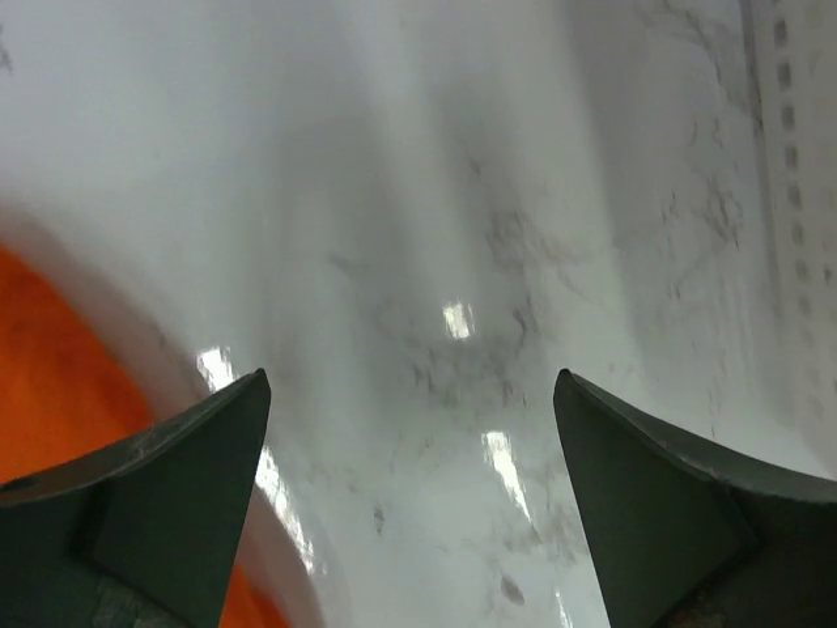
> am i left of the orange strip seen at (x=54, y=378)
Nope
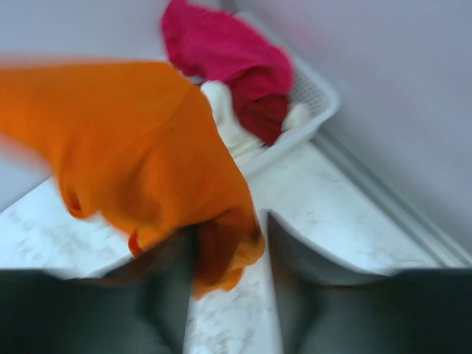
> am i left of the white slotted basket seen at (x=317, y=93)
Yep
